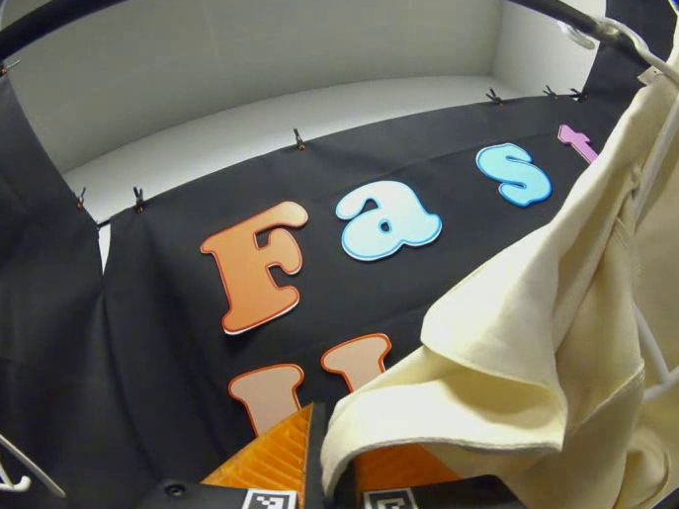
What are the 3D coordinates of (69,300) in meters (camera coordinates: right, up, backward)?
(-0.637, -0.123, -0.537)

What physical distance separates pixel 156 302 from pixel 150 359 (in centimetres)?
16.0

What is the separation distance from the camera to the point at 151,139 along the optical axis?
1542 millimetres

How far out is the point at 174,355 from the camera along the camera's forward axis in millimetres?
596

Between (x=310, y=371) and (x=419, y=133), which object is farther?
(x=419, y=133)

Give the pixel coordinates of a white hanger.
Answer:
(673, 116)

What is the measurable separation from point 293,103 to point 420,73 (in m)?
1.04

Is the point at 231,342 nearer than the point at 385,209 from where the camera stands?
Yes

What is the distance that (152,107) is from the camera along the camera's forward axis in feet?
4.63

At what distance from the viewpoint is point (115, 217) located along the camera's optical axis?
0.83 metres

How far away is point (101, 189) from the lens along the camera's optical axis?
4.332 feet

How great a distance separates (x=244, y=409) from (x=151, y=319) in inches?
13.17

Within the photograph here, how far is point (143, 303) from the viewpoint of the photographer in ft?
2.16

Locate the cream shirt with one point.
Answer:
[537, 343]

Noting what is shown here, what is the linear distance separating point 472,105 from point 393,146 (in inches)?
16.09

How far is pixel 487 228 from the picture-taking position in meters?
0.63

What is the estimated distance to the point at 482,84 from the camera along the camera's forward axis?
6.041ft

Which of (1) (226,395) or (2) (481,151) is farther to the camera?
(2) (481,151)

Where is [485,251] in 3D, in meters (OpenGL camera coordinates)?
(0.302, 0.008, -0.602)
